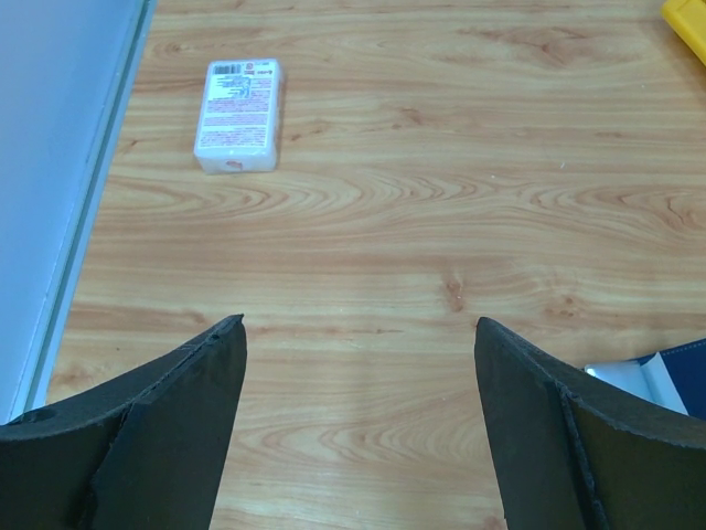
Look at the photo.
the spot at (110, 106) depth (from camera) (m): 0.51
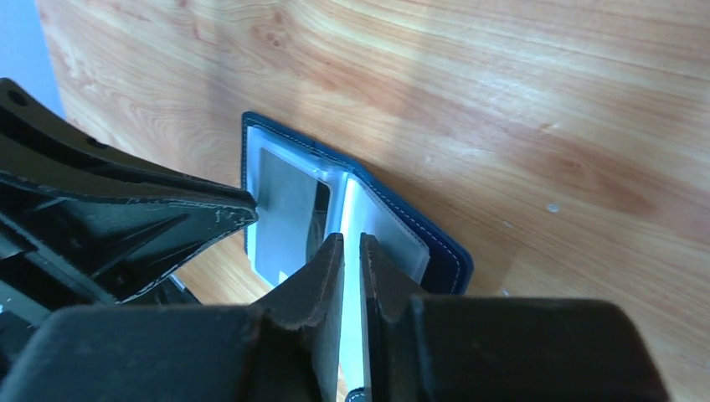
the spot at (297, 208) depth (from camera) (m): 0.19
